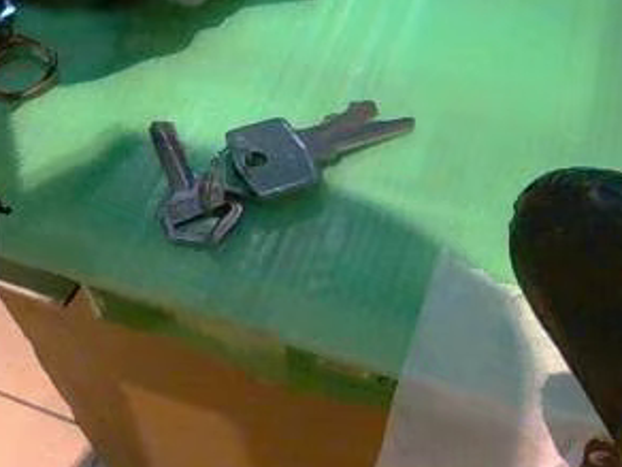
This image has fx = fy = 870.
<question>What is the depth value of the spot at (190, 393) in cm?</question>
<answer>40.8 cm</answer>
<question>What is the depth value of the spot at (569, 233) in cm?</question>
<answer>9.4 cm</answer>
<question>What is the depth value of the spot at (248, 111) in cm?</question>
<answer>23.4 cm</answer>
